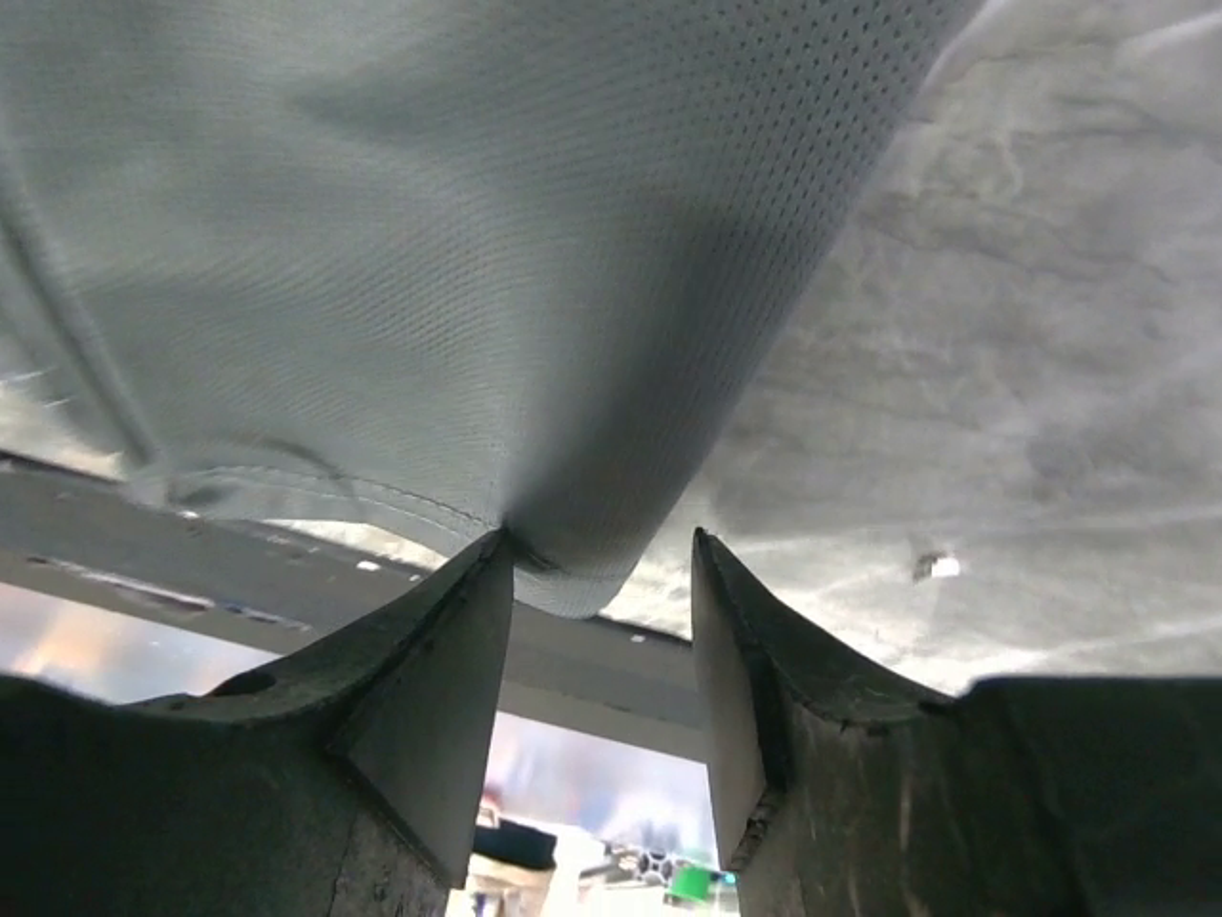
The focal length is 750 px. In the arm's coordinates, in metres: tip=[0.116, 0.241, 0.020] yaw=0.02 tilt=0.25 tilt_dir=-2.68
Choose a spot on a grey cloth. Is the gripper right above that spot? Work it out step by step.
Grey cloth: at (434, 272)
Going straight down, the gripper lands at: (599, 547)
Offset right in the picture ≈ -0.023 m
Offset up in the picture ≈ 0.061 m
Picture right, in the arm's axes = (cos(yaw), sin(yaw)) = (cos(0.02), sin(0.02)) = (1.000, 0.020)
Picture up, in the arm's axes = (-sin(yaw), cos(yaw)) = (-0.020, 1.000)
Move = offset right · picture right + offset up · picture up = -0.023 · (1.000, 0.020) + 0.061 · (-0.020, 1.000) = (-0.024, 0.061) m
Goal = tip + move = (0.116, 0.241) + (-0.024, 0.061) = (0.092, 0.302) m
Distance to move = √((-0.024)² + 0.061²) = 0.066 m
Lined up (within 0.02 m)? 0.066 ≥ 0.02, so no
